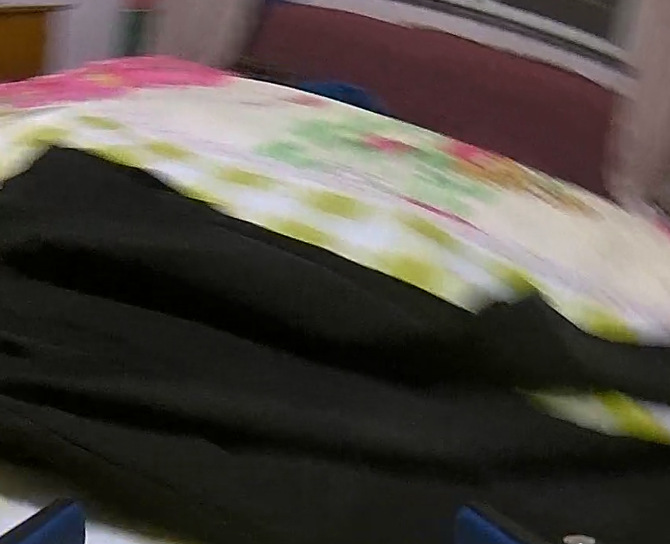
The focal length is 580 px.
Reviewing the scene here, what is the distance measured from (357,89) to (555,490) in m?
1.831

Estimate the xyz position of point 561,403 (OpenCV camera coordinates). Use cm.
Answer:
(16.3, 8.8, 38.4)

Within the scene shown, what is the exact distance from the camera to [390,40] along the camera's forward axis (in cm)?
213.4

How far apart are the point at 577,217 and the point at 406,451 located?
77.2 centimetres

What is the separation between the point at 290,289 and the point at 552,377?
0.183 m

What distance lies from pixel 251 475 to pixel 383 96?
6.786ft

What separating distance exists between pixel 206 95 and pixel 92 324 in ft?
2.906

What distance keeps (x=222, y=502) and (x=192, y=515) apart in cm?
1.7

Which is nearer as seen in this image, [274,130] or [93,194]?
[93,194]

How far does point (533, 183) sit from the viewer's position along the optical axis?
42.01 inches

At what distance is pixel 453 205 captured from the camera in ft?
2.502

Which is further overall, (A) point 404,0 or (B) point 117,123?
(A) point 404,0

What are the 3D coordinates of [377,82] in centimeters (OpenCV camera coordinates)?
(17.2, -73.3, 215.2)

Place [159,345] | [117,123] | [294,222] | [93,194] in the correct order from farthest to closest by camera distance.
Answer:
[117,123] → [294,222] → [93,194] → [159,345]

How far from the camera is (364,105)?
1889 mm

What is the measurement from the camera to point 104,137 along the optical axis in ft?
2.090

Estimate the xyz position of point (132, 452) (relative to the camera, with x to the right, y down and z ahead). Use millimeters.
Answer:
(-84, 74, 222)

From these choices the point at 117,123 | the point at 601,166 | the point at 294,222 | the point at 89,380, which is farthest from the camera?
the point at 601,166

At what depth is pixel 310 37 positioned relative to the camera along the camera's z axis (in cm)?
222.1

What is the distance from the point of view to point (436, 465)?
283mm

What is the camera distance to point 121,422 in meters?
0.254

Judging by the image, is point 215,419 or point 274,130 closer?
point 215,419

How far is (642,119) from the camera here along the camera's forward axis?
71.69 inches
